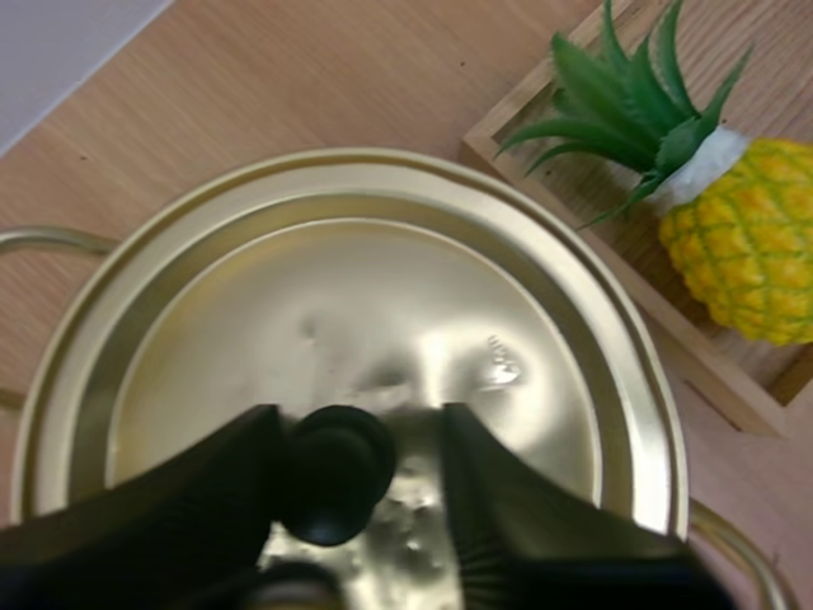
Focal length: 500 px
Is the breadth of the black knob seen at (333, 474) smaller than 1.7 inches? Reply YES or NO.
YES.
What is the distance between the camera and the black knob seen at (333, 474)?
10.1 centimetres.
